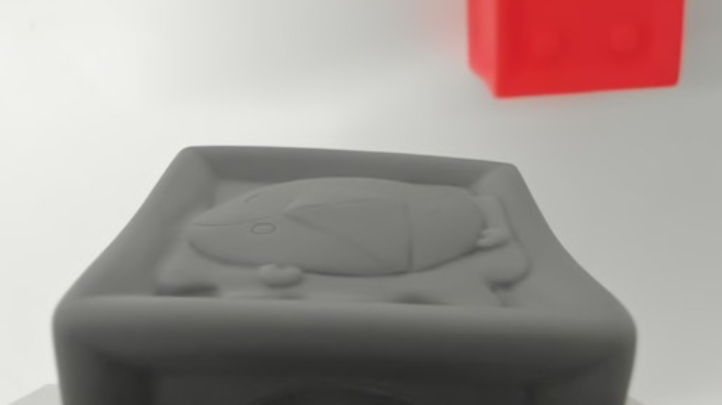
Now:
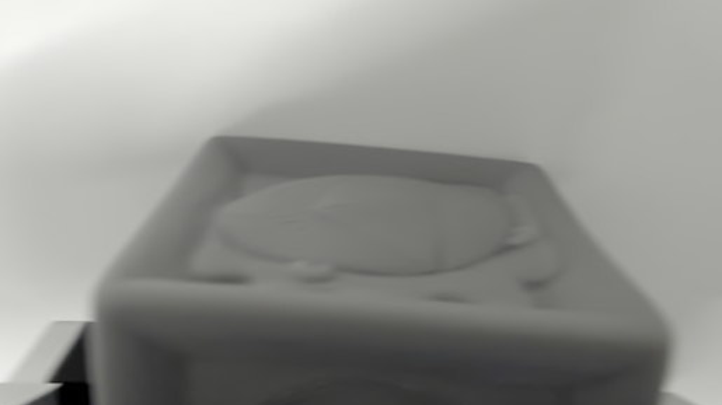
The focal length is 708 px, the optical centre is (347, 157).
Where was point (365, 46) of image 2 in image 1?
[64, 184]
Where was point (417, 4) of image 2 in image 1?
[84, 171]
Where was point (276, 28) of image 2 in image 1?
[28, 173]
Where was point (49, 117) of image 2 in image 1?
out of view
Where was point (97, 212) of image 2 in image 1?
out of view
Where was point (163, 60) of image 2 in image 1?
out of view
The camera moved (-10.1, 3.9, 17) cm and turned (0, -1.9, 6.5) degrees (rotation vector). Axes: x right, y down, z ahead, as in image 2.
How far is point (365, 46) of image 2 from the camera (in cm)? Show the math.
Same point in image 1: (64, 184)
Lens distortion: small
With the camera's turn undone = (64, 184) rotated by (0, 1.9, -6.5) degrees = (96, 214)
Disparity in x = 96 - 365 = -269 px
Pixels from centre = 96 - 347 = -251 px
Depth = (focal length × move right - pixels from centre × move ahead) / disparity = (708 × (-10.1) - (-251) × 17) / (-269) = (-7150.8 - (-4267)) / (-269) = -2883.8 / (-269) = 10.7 cm
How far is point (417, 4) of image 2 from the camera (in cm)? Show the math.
Same point in image 1: (84, 171)
Lens distortion: small
With the camera's turn undone = (84, 171) rotated by (0, 1.9, -6.5) degrees = (114, 199)
Disparity in x = 114 - 417 = -303 px
Pixels from centre = 114 - 347 = -233 px
Depth = (focal length × move right - pixels from centre × move ahead) / disparity = (708 × (-10.1) - (-233) × 17) / (-303) = (-7150.8 - (-3961)) / (-303) = -3189.8 / (-303) = 10.5 cm
